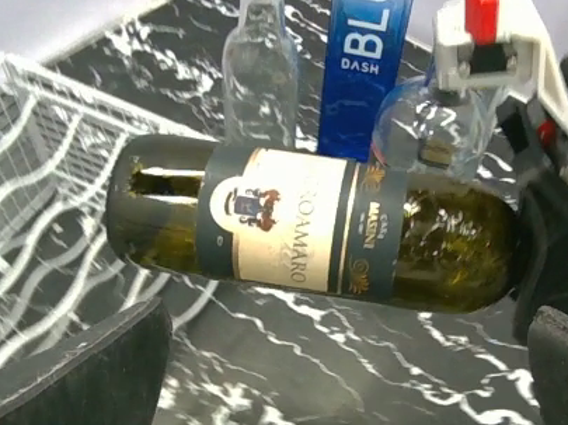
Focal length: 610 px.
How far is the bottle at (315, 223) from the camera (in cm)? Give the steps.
Physical size ≈ 20.6 cm
Edges: (109, 191), (513, 255)
Size in pixels = √((513 - 109)² + (255 - 191)²) = 409 px
Depth = focal length · physical size / size in pixels = 610 · 20.6 / 409 = 30.7 cm
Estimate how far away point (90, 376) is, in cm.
10.6
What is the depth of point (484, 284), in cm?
30.6
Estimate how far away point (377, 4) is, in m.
0.445
